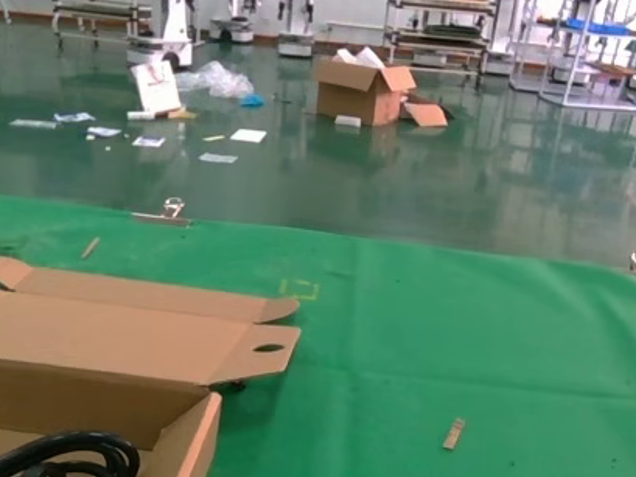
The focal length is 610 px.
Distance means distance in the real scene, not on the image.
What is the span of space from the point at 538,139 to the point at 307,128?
1.620 meters

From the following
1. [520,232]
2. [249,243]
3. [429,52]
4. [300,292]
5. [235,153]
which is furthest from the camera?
[429,52]

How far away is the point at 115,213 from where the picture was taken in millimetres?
759

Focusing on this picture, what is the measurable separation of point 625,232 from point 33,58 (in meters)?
4.637

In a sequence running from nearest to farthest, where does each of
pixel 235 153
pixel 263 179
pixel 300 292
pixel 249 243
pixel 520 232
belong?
pixel 300 292, pixel 249 243, pixel 520 232, pixel 263 179, pixel 235 153

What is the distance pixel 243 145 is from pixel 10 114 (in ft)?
4.841

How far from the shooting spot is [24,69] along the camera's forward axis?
4.754 metres

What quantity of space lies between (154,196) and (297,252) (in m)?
2.305

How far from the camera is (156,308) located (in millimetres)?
562

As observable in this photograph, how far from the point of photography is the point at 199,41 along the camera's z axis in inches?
229.26

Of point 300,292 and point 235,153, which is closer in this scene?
point 300,292

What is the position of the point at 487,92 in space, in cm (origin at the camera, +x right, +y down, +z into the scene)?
(141.1, -121.5, 505.6)

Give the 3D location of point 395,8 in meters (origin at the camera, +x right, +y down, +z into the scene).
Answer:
(0.691, -2.039, 5.403)

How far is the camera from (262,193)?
302.7cm

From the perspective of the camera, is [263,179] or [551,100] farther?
[551,100]

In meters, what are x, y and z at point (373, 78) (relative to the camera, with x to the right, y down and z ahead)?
(0.365, -1.039, 3.968)

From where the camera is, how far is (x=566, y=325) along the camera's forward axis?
23.48 inches

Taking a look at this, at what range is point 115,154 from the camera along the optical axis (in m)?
3.340

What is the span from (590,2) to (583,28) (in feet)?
0.783

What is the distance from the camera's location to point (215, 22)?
580.0 cm

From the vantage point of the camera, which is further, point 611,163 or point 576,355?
point 611,163

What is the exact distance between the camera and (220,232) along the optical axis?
0.729 metres

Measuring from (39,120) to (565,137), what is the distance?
11.433ft
